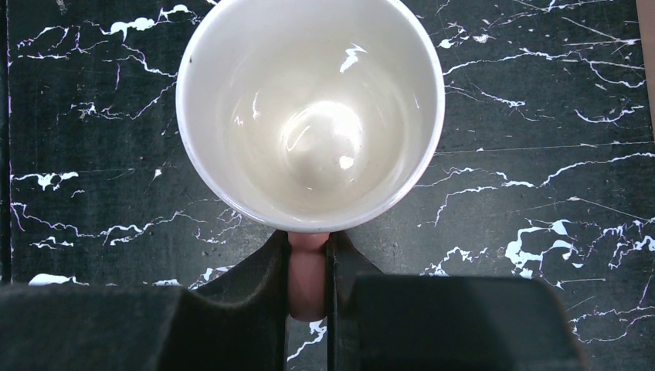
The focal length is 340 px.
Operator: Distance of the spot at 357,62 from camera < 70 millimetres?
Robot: no
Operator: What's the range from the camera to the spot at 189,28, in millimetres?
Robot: 213 millimetres
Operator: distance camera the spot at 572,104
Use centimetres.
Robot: 20.2 centimetres
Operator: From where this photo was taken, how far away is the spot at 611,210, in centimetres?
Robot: 19.9 centimetres
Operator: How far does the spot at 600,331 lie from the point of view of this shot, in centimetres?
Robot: 19.6 centimetres
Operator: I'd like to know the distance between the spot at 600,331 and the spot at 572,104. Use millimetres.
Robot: 137 millimetres
